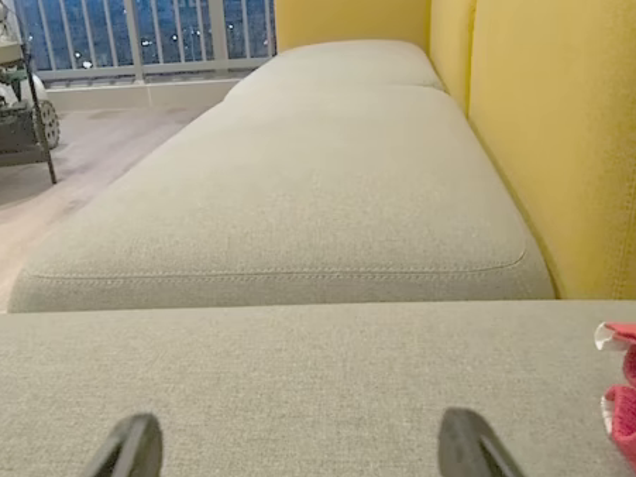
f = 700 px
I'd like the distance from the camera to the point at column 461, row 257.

2.2 ft

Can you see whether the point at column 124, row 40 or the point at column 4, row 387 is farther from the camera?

the point at column 124, row 40

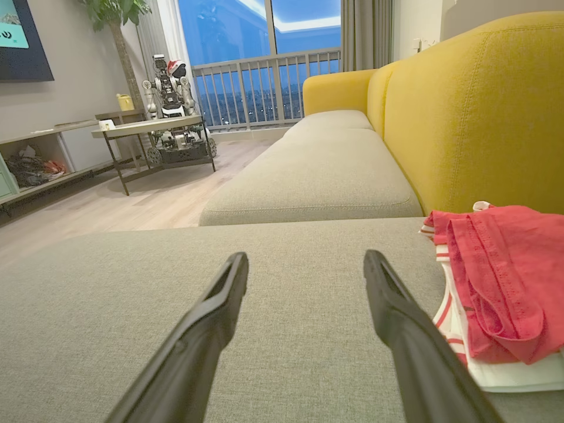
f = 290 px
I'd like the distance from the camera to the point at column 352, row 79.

8.0 ft

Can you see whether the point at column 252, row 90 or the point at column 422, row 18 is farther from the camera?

the point at column 252, row 90

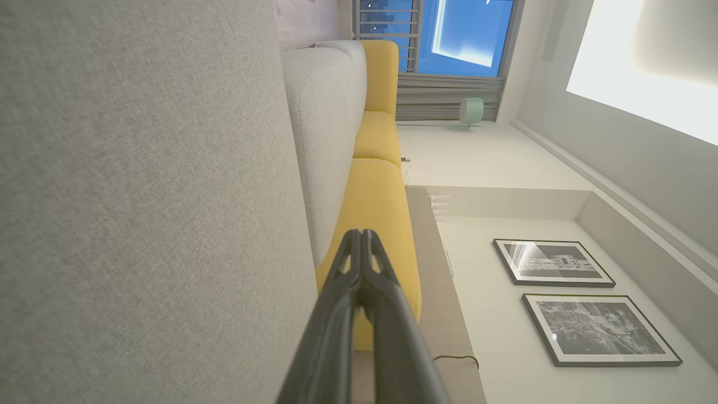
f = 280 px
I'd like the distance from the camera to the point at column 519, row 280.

5.2 ft

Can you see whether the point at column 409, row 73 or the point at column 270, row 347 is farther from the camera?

the point at column 409, row 73

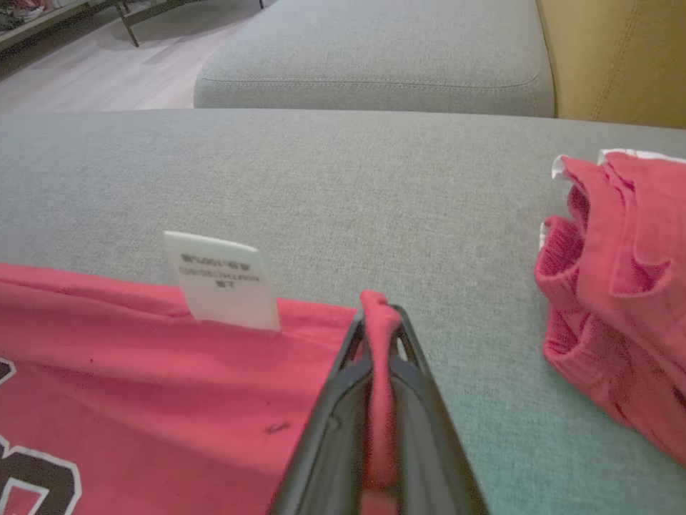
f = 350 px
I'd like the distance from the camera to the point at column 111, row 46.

6.2 ft

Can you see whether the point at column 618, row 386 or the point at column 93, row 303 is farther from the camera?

the point at column 93, row 303

